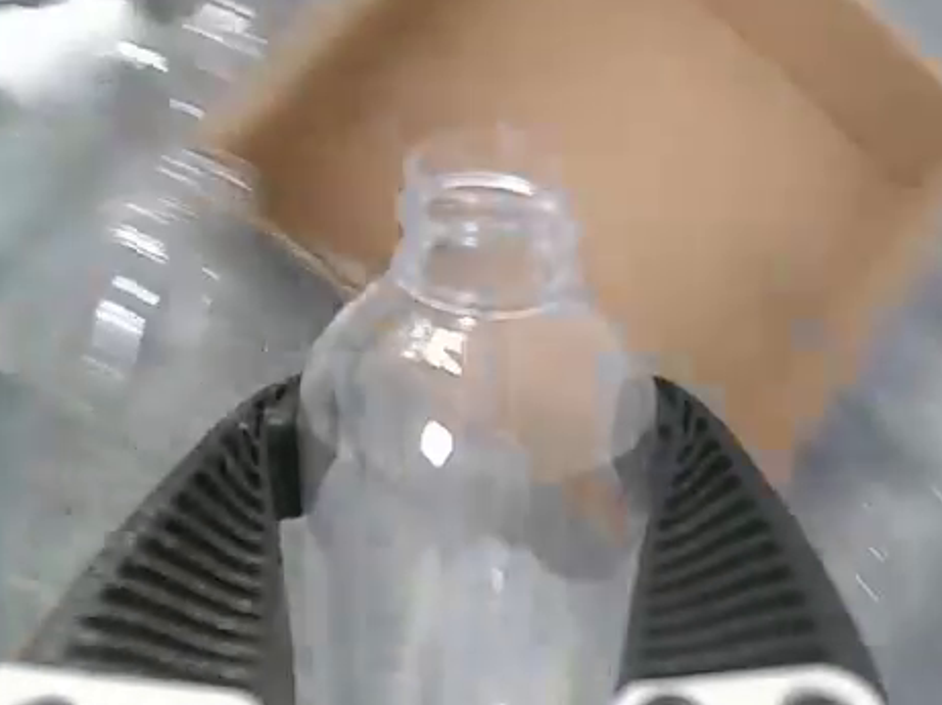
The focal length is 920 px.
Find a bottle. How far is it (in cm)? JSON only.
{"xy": [444, 503], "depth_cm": 11.4}
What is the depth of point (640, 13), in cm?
29.8
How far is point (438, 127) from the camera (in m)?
0.282
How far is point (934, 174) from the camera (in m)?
0.291
